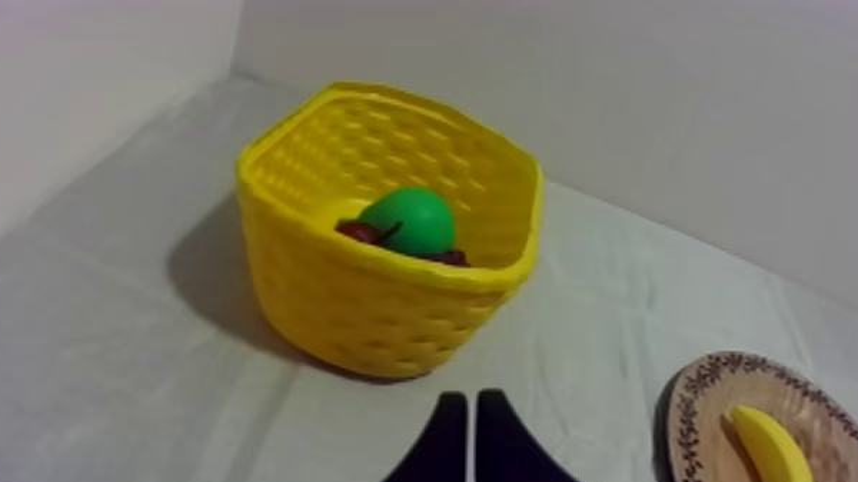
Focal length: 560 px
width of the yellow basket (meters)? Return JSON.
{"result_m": 0.191}

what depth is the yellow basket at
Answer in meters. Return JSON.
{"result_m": 0.319}

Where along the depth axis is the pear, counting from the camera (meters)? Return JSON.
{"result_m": 0.422}

